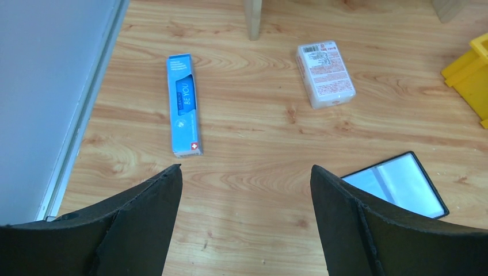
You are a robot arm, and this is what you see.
If the arm reached for the image centre instead of the pink-and-white box seen at (325, 73), which way would it need to shift to reach the pink-and-white box seen at (325, 73), left or right?
Answer:
right
Left or right: which direction should I push the pink-and-white box seen at (325, 73) to widen its gap from the photo's centre line?
Answer:
right
